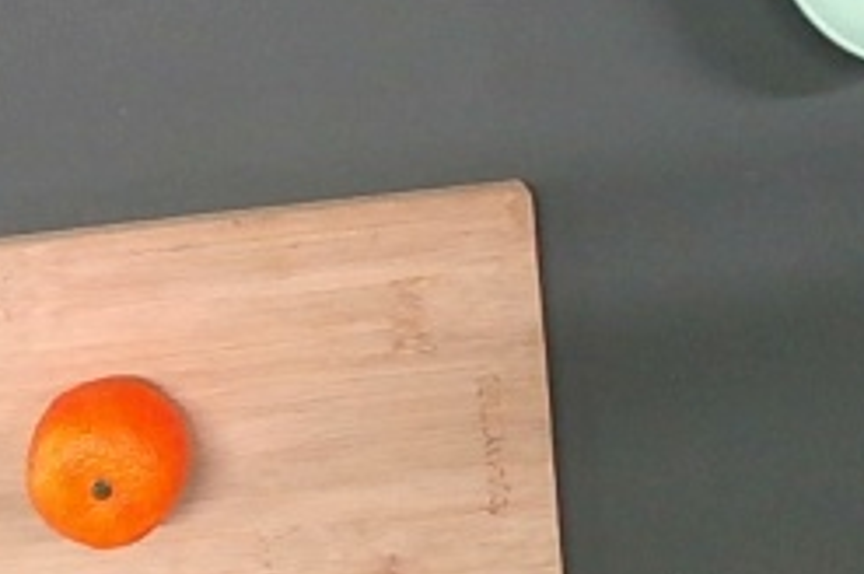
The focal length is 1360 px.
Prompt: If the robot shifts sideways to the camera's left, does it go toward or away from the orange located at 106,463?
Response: Toward.

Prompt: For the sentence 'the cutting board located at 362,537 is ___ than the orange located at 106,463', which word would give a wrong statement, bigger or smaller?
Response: Smaller.

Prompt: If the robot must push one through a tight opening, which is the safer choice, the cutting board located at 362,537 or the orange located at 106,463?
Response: The orange.

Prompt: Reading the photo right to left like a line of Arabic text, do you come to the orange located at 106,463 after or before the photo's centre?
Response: After.

